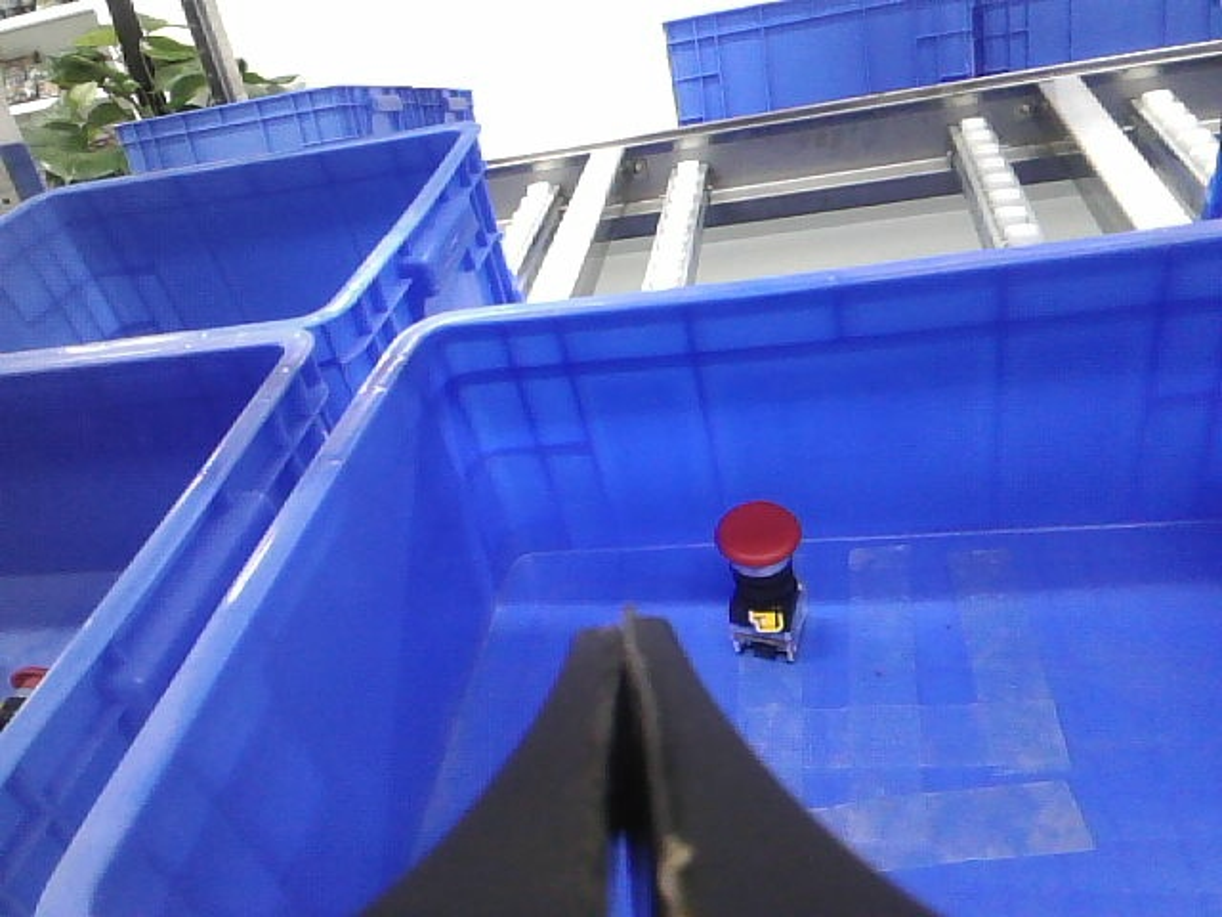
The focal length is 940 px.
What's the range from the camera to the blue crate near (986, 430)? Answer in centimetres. It's about 45.9 cm away.
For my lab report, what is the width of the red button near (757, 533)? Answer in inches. Best guess: 1.5 in.
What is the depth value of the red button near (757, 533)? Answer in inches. 17.0 in.
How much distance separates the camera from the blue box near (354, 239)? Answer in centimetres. It's roughly 82.1 cm from the lens.
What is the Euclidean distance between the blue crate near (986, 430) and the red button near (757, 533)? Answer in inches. Just about 5.0 in.
